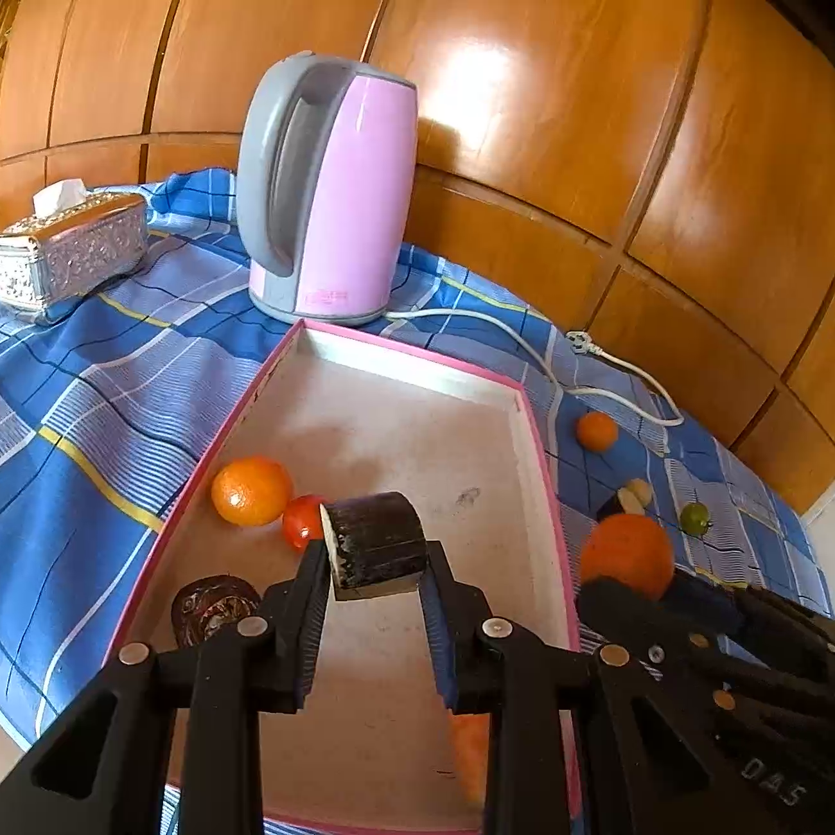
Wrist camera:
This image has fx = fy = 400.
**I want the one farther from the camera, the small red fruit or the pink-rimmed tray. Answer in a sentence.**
Of the small red fruit and the pink-rimmed tray, the one sitting further away is the pink-rimmed tray.

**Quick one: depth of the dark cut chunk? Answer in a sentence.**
The dark cut chunk is at a depth of 10.2 centimeters.

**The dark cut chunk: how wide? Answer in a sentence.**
Width-wise, the dark cut chunk comes in at 2.7 centimeters.

